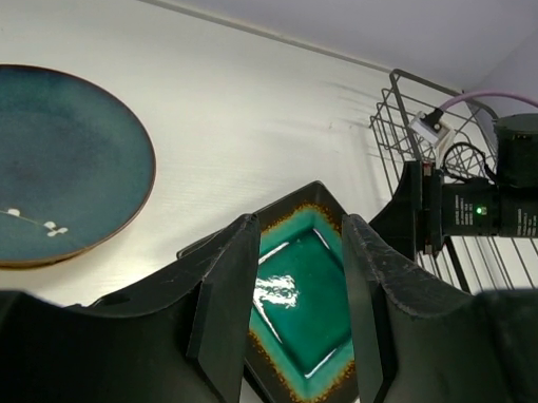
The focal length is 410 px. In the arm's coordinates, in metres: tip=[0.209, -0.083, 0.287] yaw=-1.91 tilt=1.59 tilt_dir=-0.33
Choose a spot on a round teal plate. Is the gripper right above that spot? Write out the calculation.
Round teal plate: at (64, 156)
Spot straight below the gripper: (146, 388)
Offset right in the picture ≈ -0.127 m
Offset up in the picture ≈ 0.186 m
Picture right, in the arm's axes = (cos(yaw), sin(yaw)) = (cos(-1.91), sin(-1.91)) = (-0.333, -0.943)
Picture up, in the arm's axes = (-sin(yaw), cos(yaw)) = (0.943, -0.333)
Move = offset right · picture right + offset up · picture up = -0.127 · (-0.333, -0.943) + 0.186 · (0.943, -0.333) = (0.218, 0.058) m
Goal = tip + move = (0.209, -0.083) + (0.218, 0.058) = (0.427, -0.025) m
Distance to move = √(0.218² + 0.058²) = 0.226 m
Lined up (within 0.02 m)? 0.226 ≥ 0.02, so no
